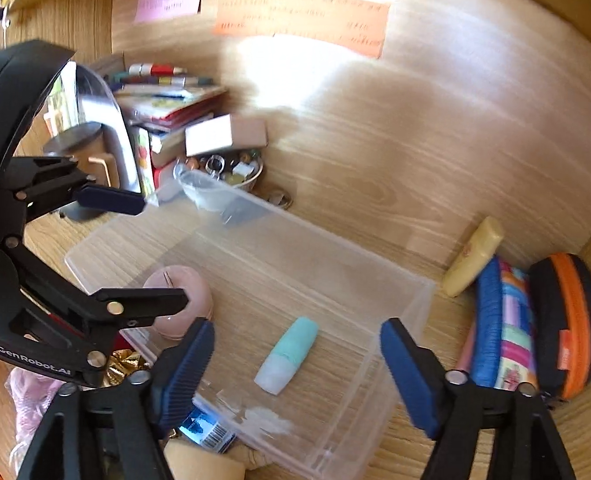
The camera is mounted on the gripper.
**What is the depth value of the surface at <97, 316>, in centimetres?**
8.5 cm

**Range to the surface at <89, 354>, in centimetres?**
7.6 cm

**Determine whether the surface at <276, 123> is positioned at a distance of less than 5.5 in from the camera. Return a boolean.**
false

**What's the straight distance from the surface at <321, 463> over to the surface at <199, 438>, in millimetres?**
92 mm

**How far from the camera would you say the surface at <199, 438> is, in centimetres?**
14.8 cm

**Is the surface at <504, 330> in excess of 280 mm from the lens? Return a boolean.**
false

